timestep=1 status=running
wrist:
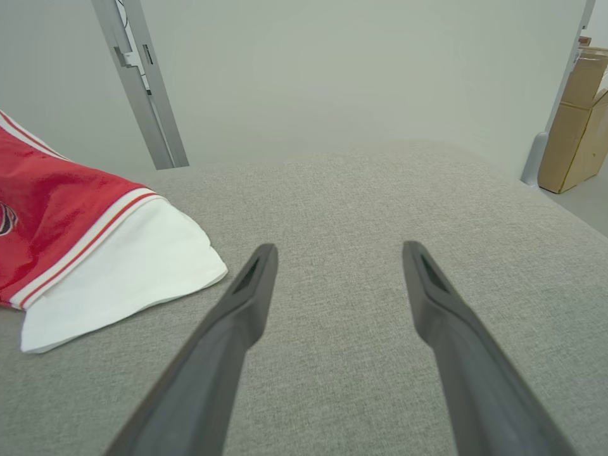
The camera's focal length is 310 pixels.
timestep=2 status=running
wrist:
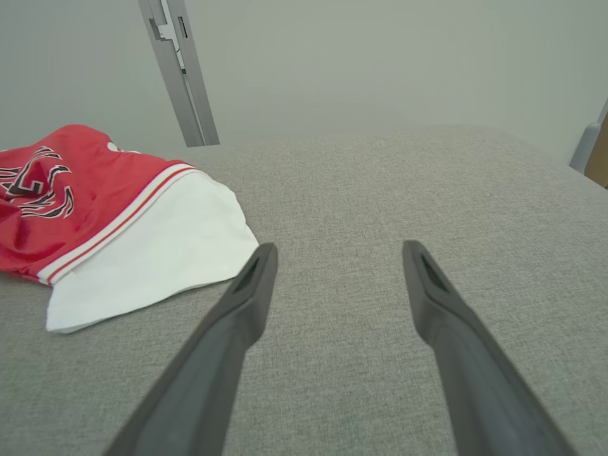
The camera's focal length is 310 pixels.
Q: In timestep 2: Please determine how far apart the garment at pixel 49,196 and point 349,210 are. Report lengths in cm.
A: 27.2 cm
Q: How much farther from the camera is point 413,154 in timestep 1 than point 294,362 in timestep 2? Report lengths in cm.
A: 26.8 cm
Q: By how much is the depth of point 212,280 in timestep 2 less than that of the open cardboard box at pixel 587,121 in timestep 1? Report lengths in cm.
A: 64.2 cm
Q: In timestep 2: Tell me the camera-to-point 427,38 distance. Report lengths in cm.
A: 62.0 cm
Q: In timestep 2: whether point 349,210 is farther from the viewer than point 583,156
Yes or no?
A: no
